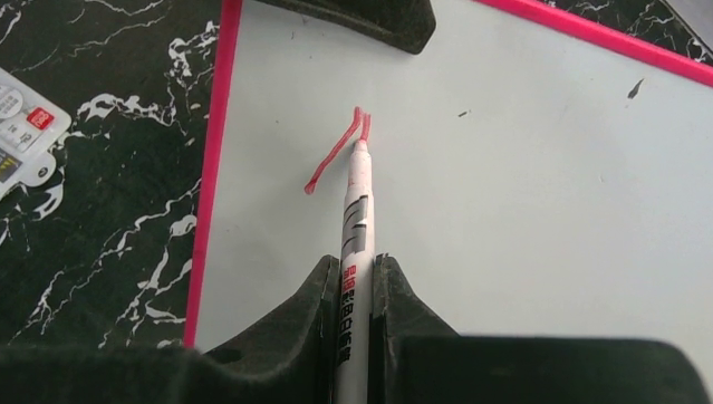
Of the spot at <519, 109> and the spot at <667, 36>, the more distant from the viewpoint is the spot at <667, 36>.
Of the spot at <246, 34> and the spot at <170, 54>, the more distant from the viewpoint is the spot at <170, 54>.
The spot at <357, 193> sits 16 centimetres from the camera.
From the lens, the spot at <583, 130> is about 18 centimetres away.
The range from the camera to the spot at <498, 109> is 18 centimetres.
